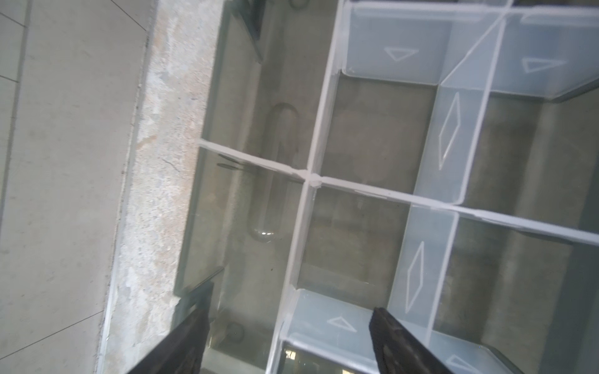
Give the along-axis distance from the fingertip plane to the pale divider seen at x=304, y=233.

6.6 cm

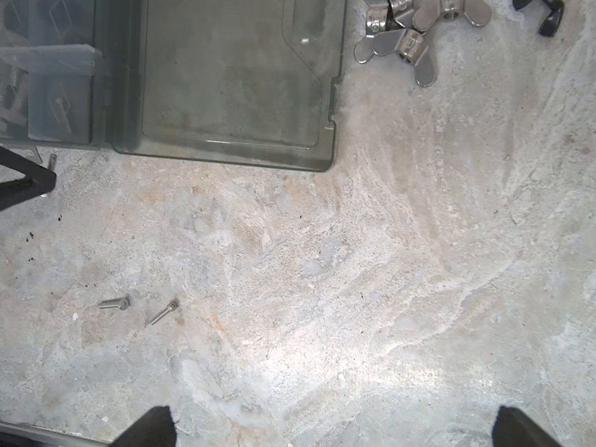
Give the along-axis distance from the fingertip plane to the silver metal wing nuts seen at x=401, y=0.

23.3 cm

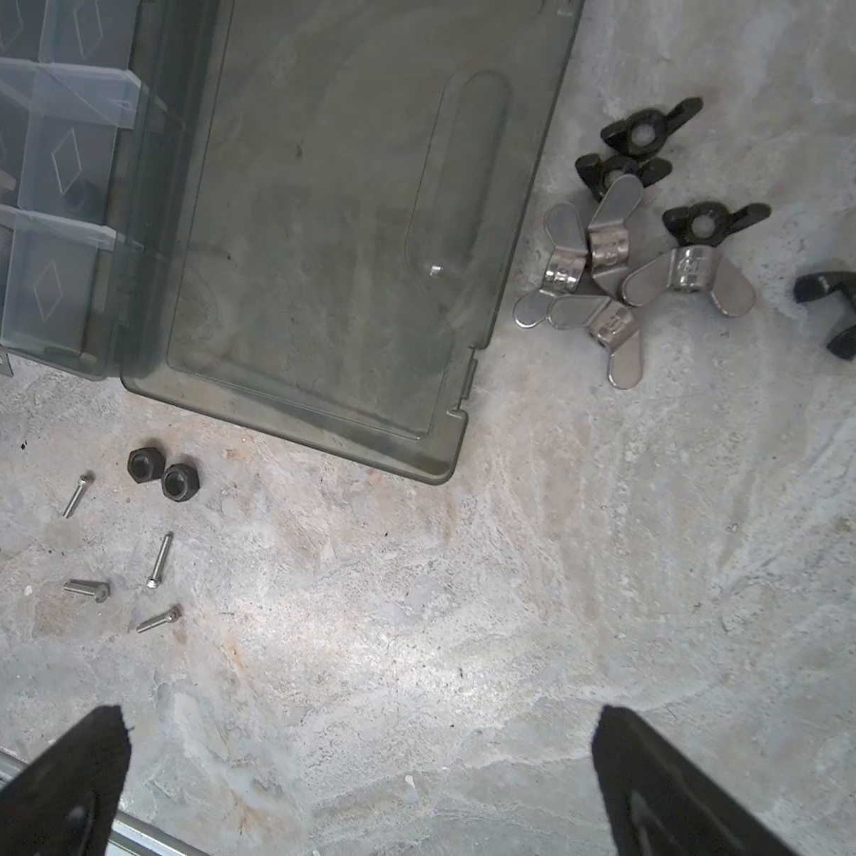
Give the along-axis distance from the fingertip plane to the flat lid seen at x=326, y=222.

24.7 cm

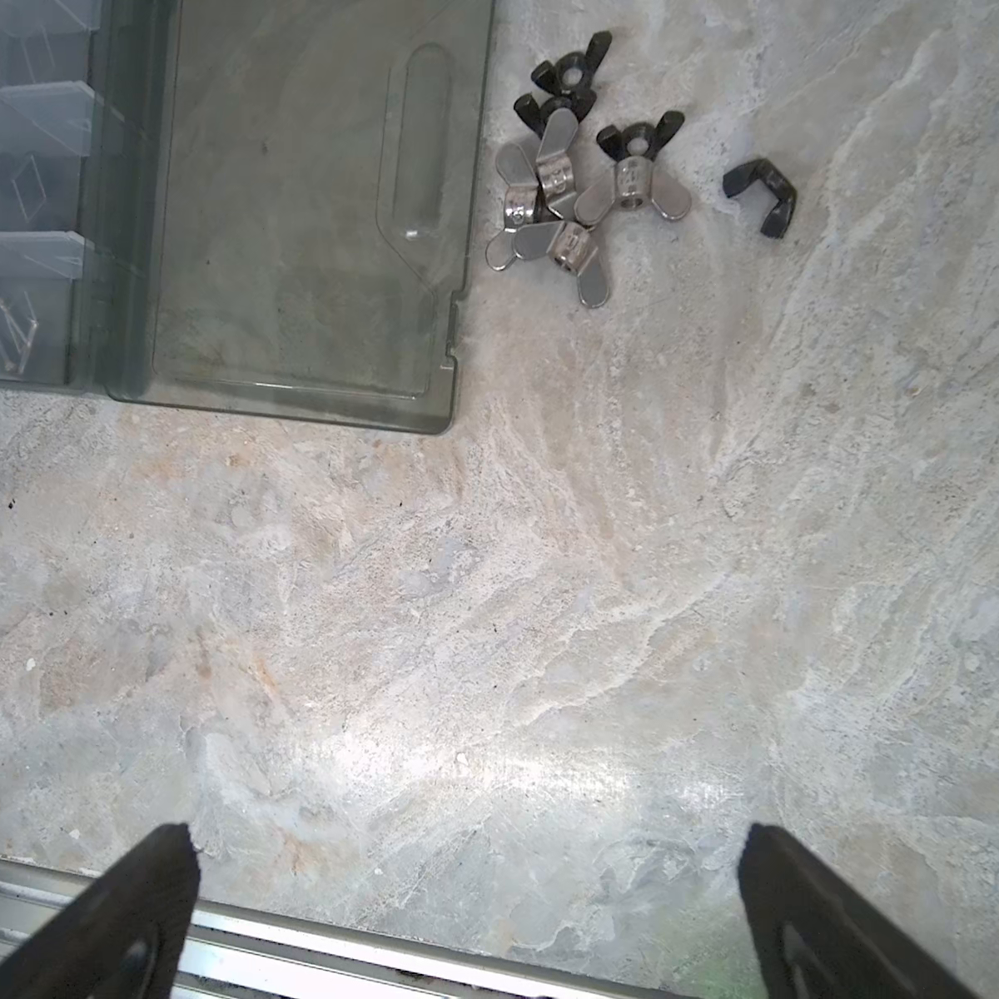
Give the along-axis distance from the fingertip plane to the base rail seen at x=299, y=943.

13.6 cm

